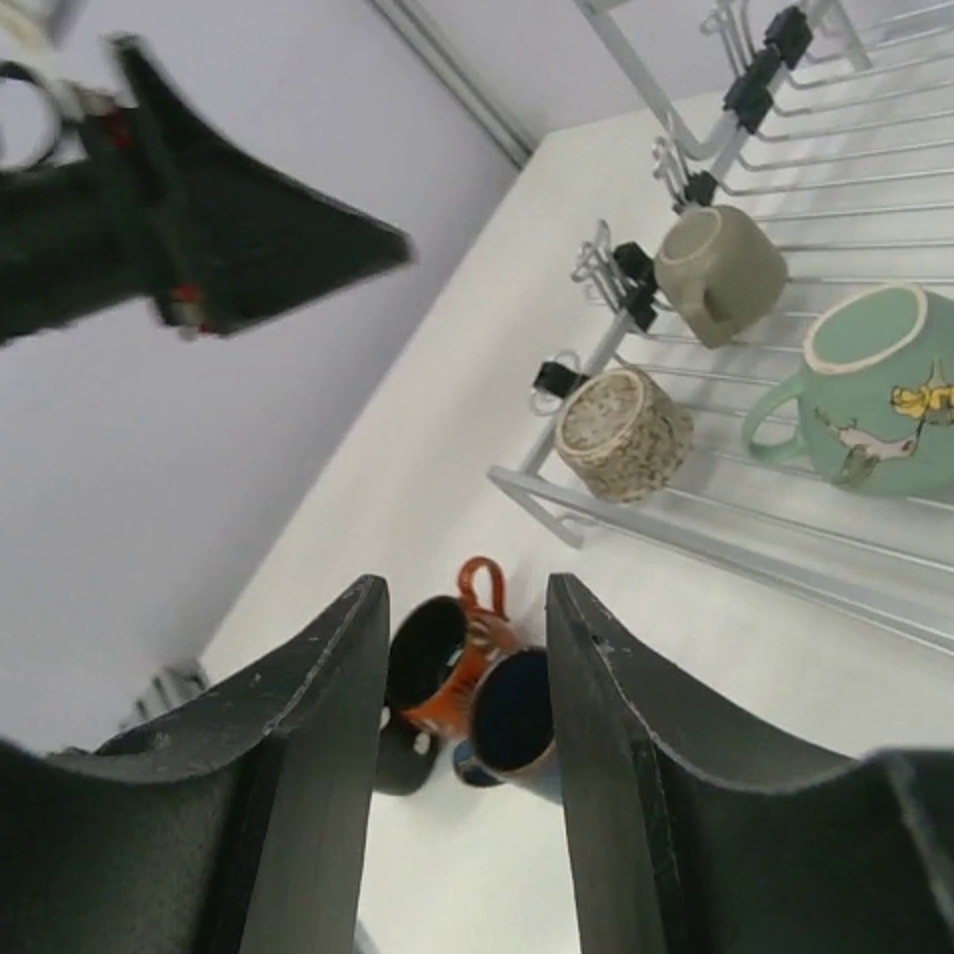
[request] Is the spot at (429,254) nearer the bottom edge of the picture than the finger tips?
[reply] no
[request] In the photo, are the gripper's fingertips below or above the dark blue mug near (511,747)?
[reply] above
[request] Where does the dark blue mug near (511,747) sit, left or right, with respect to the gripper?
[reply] right
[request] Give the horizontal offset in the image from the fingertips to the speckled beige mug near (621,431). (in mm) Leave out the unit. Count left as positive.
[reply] -76
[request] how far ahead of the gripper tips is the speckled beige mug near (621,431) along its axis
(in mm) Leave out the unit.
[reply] 207
